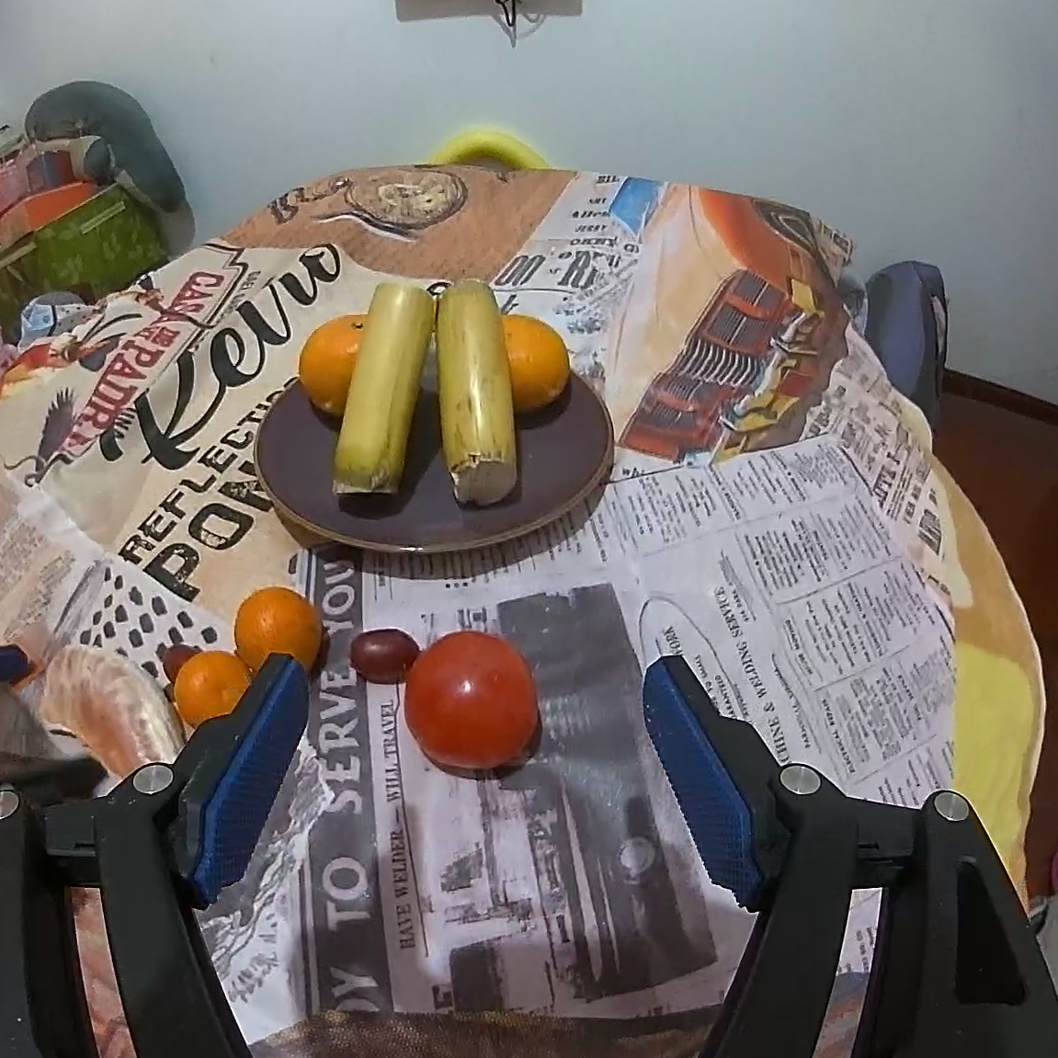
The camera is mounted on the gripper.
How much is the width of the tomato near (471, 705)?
I'd put it at 4 centimeters.
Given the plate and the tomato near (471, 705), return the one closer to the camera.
Going with the tomato.
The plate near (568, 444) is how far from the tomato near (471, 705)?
About 17 centimeters.
